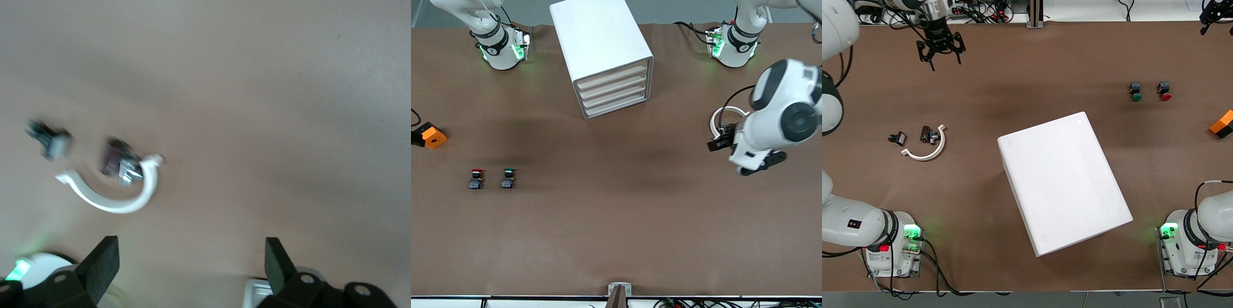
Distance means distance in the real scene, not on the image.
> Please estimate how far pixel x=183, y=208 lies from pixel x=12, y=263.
Somewhere around 48.8 cm.
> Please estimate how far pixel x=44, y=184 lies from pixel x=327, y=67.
Somewhere around 53.0 cm.
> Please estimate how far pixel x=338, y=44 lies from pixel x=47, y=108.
Somewhere around 44.2 cm.
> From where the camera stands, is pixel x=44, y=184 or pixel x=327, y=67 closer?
It's pixel x=327, y=67.
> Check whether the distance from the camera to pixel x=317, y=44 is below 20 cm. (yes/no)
No.
